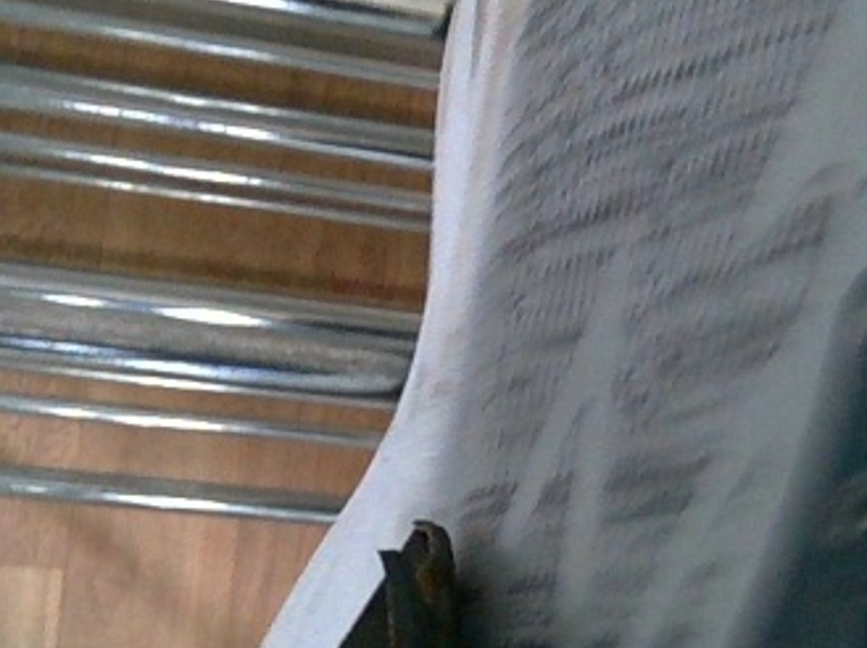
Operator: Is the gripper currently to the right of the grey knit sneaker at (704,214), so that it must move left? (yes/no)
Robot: No.
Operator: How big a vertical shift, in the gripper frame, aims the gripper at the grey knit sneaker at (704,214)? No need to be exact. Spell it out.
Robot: Up: three centimetres.
